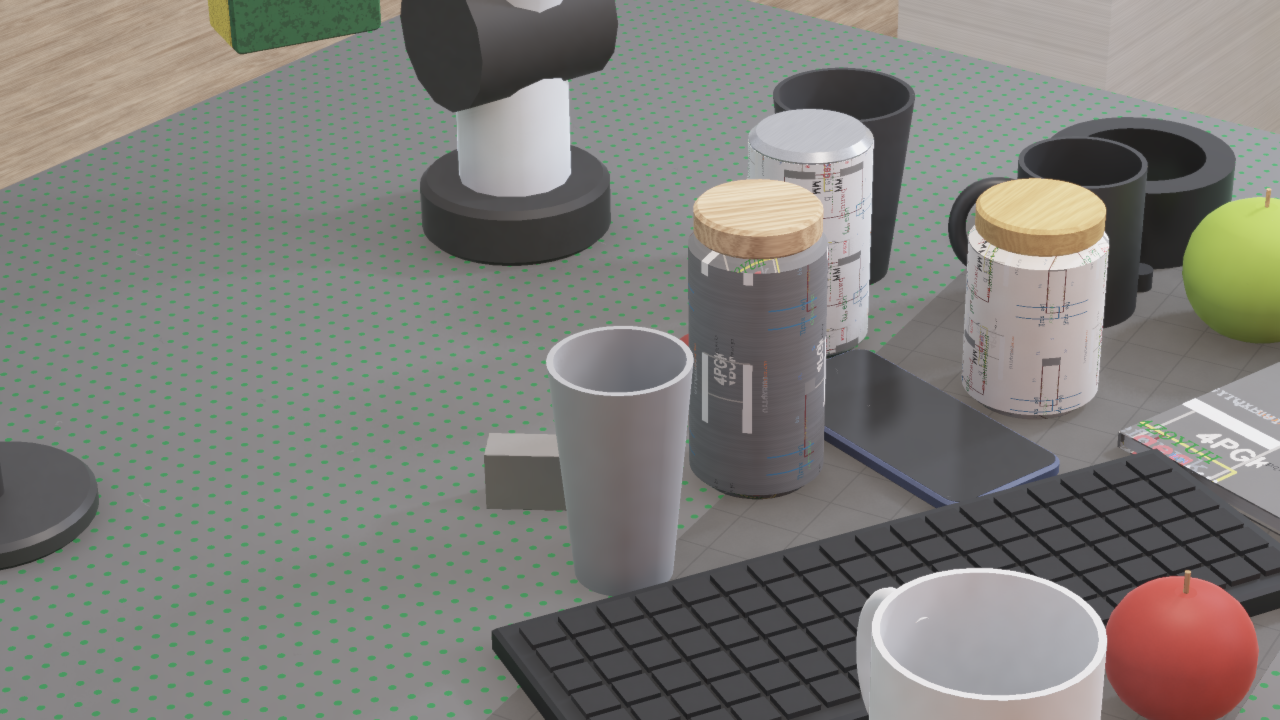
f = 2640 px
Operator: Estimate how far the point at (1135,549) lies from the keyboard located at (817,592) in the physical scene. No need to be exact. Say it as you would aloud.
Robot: fifteen centimetres
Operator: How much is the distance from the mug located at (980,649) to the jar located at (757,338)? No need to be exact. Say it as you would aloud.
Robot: twenty-four centimetres
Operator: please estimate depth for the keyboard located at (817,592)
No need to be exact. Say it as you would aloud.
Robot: one hundred twenty centimetres
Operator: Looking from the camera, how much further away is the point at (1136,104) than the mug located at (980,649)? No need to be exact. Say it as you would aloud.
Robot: sixty-seven centimetres
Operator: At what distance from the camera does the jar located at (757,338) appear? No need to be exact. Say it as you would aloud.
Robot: one hundred twenty-five centimetres
